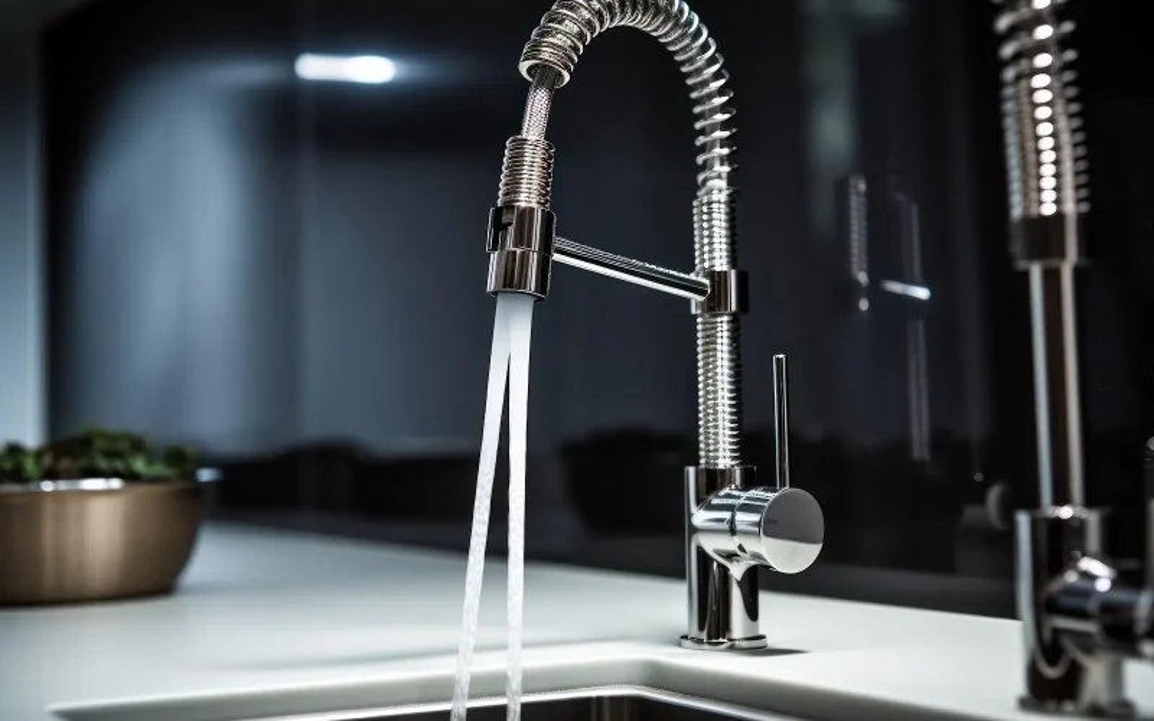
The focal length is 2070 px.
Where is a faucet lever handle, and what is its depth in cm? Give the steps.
Location: (781, 420)
Endpoints: (779, 355), (782, 488)
Apparent size = √((782 - 779)² + (488 - 355)²) = 133 px
Actual size ≈ 8.0 cm
Distance from the camera = focal length · actual size / apparent size = 2070 · 8.0 / 133 = 124.5 cm
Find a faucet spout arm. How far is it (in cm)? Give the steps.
Location: (631, 270)
Endpoints: (554, 248), (708, 293)
Apparent size = √((708 - 554)² + (293 - 248)²) = 160 px
Actual size ≈ 9.5 cm
Distance from the camera = focal length · actual size / apparent size = 2070 · 9.5 / 160 = 122.9 cm
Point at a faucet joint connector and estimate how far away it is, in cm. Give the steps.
Location: (521, 250)
Endpoints: (520, 292), (522, 205)
Apparent size = √((522 - 520)² + (292 - 205)²) = 87 px
Actual size ≈ 4.7 cm
Distance from the camera = focal length · actual size / apparent size = 2070 · 4.7 / 87 = 111.8 cm
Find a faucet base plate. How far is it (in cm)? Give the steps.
Location: (724, 643)
Endpoints: (681, 643), (768, 643)
Apparent size = 768 - 681 = 87 px
Actual size ≈ 5.2 cm
Distance from the camera = focal length · actual size / apparent size = 2070 · 5.2 / 87 = 123.7 cm
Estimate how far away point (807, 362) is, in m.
1.48
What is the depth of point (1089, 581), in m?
0.95
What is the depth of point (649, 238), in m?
1.65
